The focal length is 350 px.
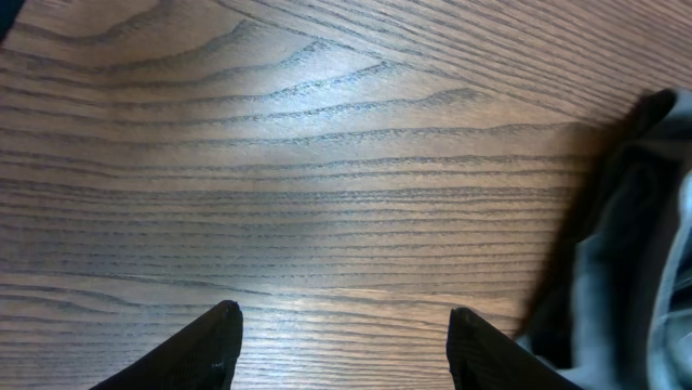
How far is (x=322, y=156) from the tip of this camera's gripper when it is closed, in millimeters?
93

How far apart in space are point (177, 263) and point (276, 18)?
119 mm

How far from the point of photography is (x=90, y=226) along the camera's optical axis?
0.15 meters

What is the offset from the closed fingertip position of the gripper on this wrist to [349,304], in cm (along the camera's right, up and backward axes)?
(0.2, -2.8, -10.3)

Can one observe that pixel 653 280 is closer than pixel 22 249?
No

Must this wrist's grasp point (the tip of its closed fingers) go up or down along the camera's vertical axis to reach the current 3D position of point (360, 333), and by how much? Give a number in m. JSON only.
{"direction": "down", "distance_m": 0.047}

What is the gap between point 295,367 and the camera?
199mm

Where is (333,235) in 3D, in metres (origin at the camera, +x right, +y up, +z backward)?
(-0.007, -0.021, -0.184)

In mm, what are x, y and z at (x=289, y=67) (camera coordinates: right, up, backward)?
(-26, 57, -156)

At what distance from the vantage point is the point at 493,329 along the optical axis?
7.7cm

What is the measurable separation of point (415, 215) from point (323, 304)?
0.07 metres

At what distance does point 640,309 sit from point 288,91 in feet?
0.78

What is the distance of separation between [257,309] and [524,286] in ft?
0.57

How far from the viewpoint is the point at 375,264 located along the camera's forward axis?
0.20 metres

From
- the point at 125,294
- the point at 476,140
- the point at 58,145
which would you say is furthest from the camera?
the point at 476,140

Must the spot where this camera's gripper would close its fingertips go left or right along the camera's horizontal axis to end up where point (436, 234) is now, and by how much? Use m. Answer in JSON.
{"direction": "right", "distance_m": 0.052}

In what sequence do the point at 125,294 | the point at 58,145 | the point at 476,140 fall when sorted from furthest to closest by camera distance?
the point at 476,140
the point at 125,294
the point at 58,145

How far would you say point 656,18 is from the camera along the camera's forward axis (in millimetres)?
208

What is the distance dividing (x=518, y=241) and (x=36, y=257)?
9.92 inches

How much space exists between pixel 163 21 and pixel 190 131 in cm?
4.4

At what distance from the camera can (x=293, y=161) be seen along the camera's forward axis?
0.17 metres

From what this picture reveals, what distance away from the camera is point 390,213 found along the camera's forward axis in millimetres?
191

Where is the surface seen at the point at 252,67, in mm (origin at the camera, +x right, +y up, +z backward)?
(-41, 56, -152)

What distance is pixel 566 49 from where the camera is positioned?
19.5 cm

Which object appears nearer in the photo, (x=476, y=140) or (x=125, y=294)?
(x=125, y=294)

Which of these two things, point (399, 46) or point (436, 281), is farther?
point (436, 281)

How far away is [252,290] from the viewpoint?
17.9 cm
